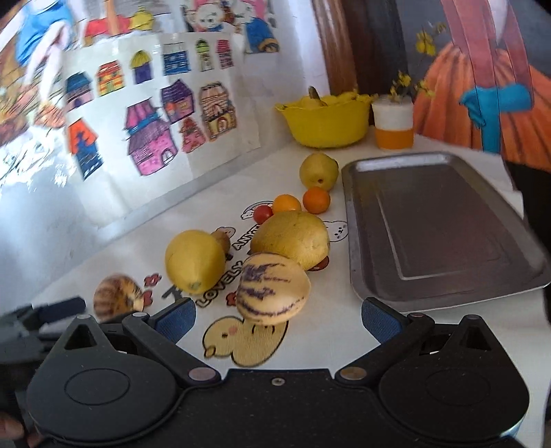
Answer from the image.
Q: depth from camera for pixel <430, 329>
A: I'd estimate 2.9 in.
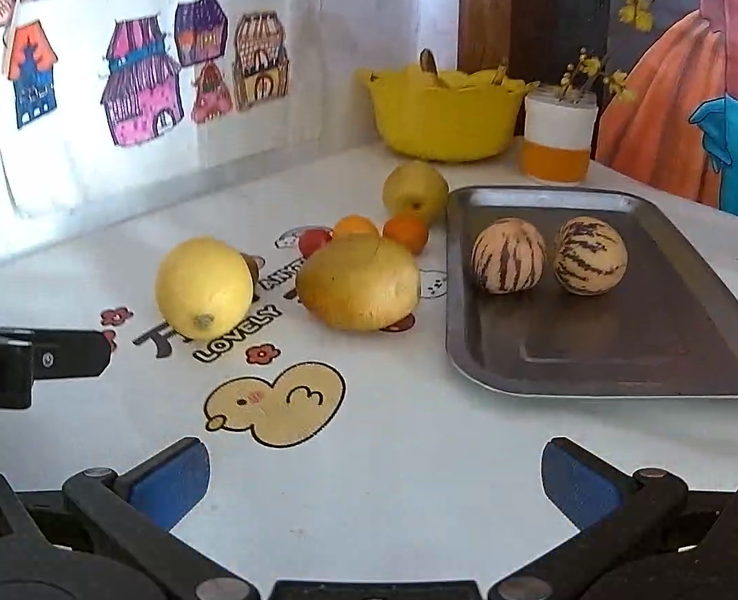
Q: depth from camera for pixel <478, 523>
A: I'd estimate 7.1 in.
